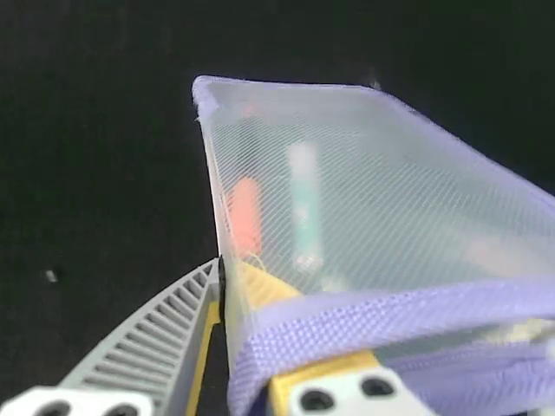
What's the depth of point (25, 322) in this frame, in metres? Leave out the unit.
0.25
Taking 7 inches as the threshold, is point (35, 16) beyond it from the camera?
yes
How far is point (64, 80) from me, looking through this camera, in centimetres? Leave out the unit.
25
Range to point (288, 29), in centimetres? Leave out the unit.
27
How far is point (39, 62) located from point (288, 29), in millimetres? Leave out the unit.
161
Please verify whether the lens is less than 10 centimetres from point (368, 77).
no
